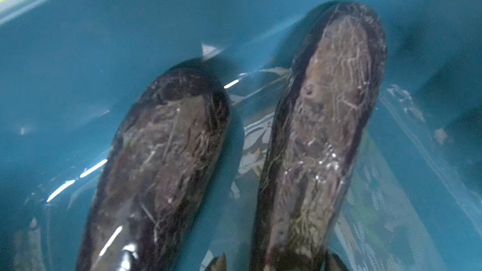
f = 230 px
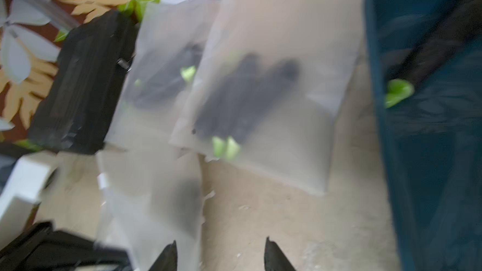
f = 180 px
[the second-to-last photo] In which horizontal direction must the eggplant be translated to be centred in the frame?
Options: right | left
left
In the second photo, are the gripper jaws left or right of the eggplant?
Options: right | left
right
